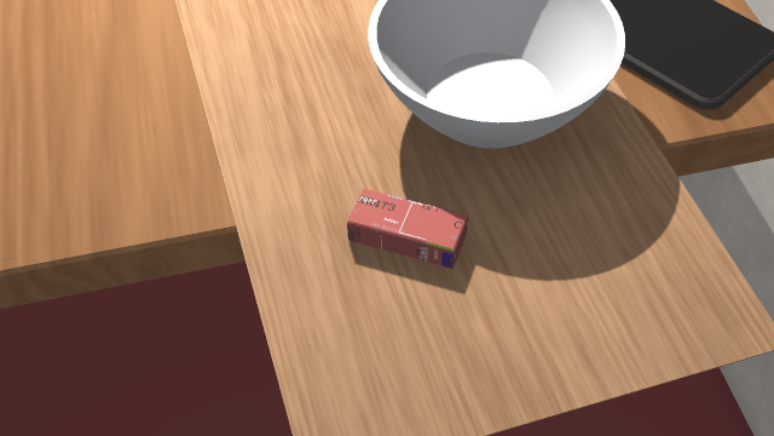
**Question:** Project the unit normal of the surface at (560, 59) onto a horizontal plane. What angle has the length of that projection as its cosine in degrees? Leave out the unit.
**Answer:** 37

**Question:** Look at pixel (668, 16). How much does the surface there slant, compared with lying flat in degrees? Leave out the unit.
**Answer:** 0

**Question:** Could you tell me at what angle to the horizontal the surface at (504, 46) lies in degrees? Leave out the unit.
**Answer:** 51

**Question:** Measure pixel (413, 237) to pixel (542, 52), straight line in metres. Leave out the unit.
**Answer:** 0.146

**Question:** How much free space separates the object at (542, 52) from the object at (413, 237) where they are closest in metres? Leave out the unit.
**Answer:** 0.037

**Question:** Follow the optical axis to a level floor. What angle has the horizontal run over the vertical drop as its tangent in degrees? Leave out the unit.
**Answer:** 39

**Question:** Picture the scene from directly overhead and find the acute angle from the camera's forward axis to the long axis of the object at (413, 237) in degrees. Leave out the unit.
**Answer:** 69

